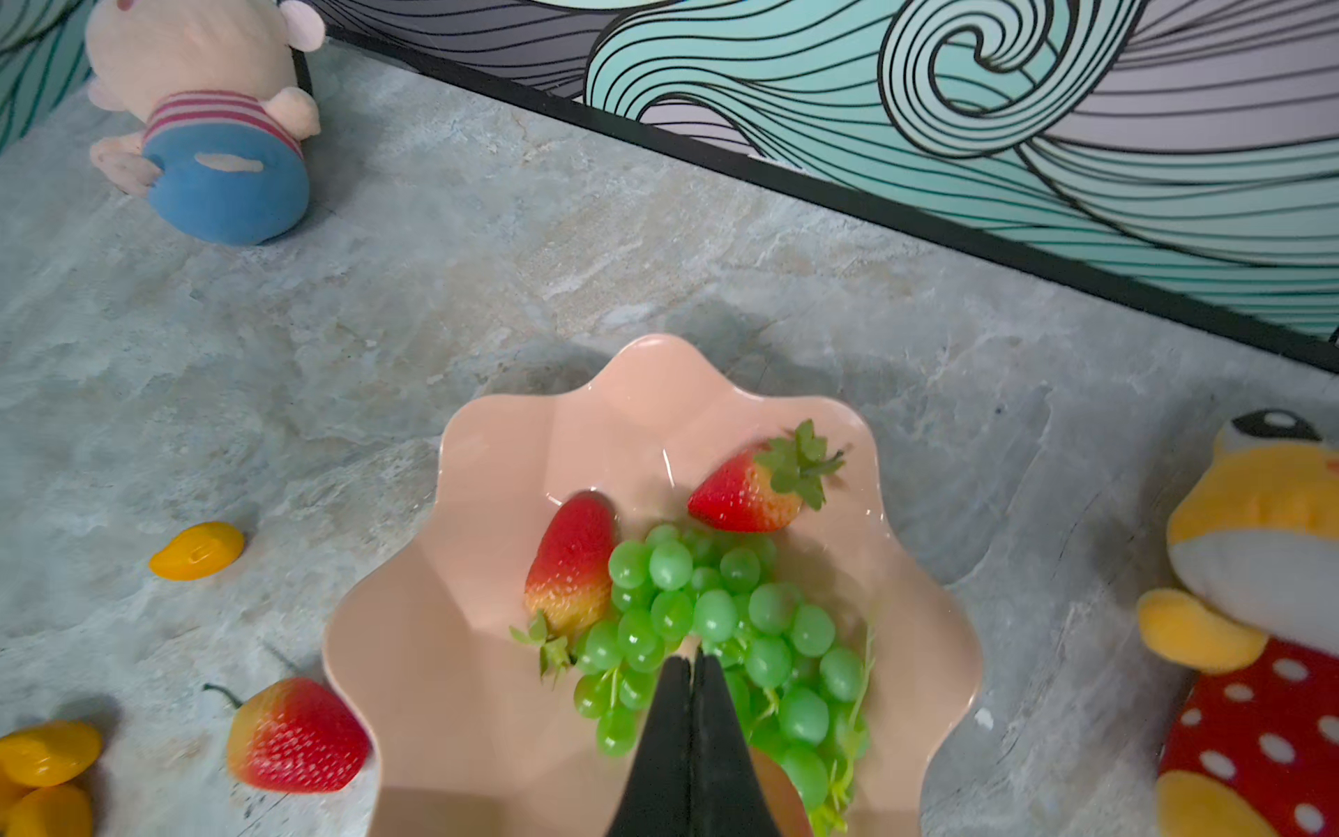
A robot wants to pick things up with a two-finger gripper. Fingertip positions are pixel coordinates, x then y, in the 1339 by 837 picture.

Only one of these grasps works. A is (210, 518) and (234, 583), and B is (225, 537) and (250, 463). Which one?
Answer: A

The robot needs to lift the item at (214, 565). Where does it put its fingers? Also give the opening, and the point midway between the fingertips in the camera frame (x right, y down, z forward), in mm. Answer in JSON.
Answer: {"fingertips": [[138, 609], [282, 503]], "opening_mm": 83, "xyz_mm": [-266, 74, 263]}

